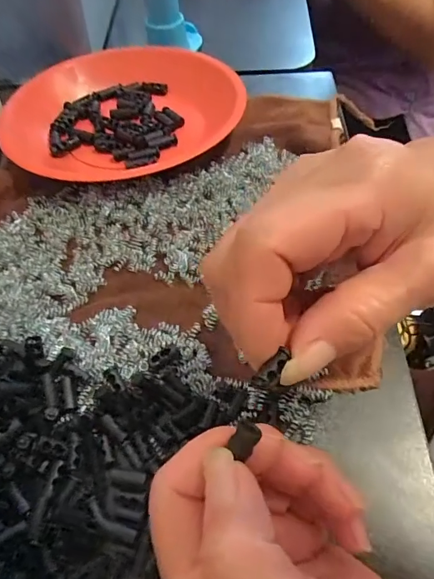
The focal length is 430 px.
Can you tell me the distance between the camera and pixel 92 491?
21.4cm

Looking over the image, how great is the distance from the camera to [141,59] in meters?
0.42

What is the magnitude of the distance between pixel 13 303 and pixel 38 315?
0.062 ft

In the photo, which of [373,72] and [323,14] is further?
[373,72]

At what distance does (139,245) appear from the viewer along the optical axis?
0.30 meters

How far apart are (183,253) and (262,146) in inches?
4.70

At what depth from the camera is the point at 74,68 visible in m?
0.41

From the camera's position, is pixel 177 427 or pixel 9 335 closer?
pixel 177 427

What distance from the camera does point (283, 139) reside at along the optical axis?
35.1 cm

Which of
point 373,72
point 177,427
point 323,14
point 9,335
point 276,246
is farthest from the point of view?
point 373,72

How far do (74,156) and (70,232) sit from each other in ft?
0.28

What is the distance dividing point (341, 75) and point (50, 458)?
0.67 meters

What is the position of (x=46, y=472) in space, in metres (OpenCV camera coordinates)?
(-0.086, 0.092, 0.218)

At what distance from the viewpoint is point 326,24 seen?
0.59 m

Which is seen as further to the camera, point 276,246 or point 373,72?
point 373,72

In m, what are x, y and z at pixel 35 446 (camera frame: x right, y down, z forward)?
(-0.093, 0.080, 0.222)

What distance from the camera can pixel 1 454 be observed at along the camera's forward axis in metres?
0.22

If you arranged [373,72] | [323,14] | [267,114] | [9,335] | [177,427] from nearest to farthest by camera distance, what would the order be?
[177,427] → [9,335] → [267,114] → [323,14] → [373,72]

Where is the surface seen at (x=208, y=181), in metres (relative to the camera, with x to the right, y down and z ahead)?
(-0.006, -0.081, 0.322)

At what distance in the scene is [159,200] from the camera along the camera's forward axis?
1.034 feet

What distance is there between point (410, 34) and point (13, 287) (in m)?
0.60

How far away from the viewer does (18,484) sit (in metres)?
0.21

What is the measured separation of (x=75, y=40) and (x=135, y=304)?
31.0 cm
